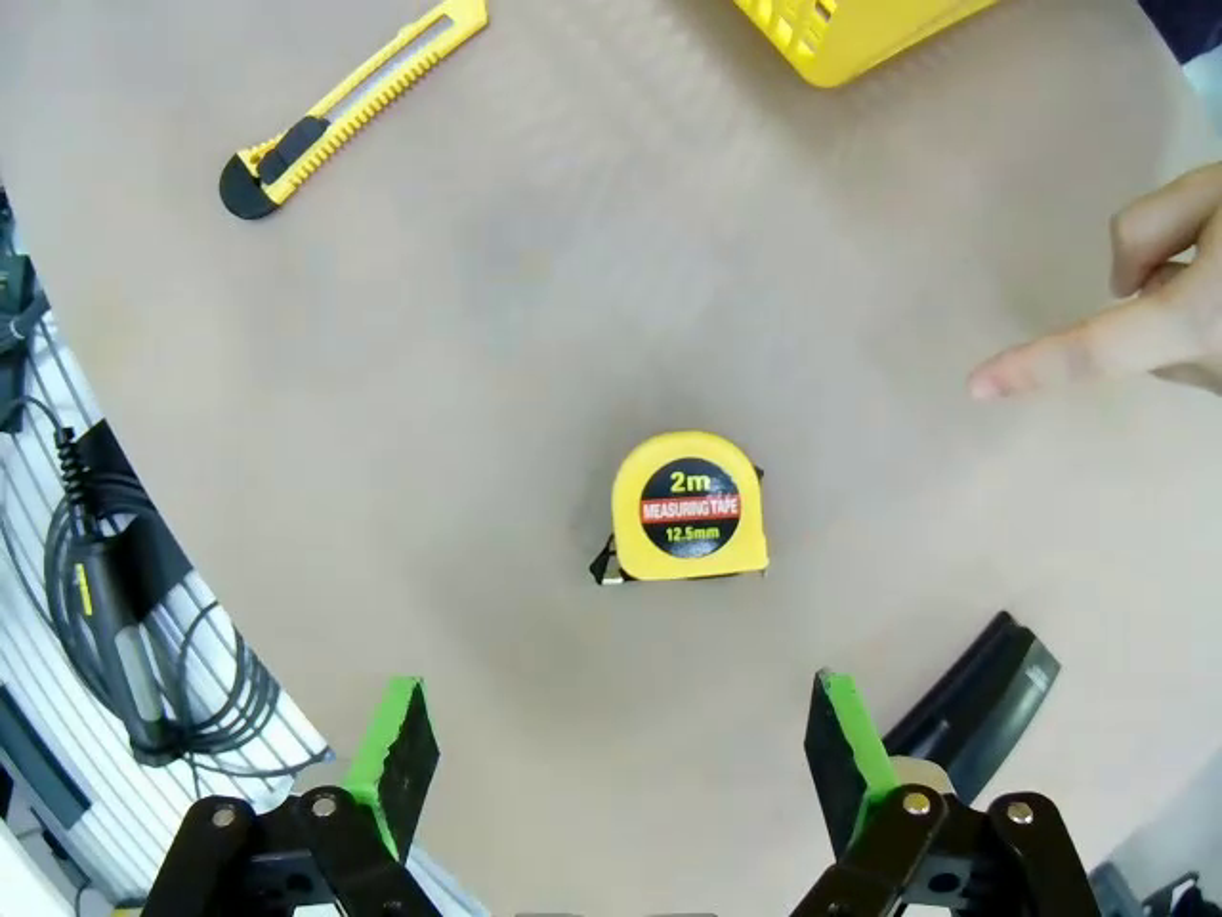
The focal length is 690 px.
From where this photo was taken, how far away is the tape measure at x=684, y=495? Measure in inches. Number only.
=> 10.4
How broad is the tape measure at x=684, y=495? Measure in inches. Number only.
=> 2.2
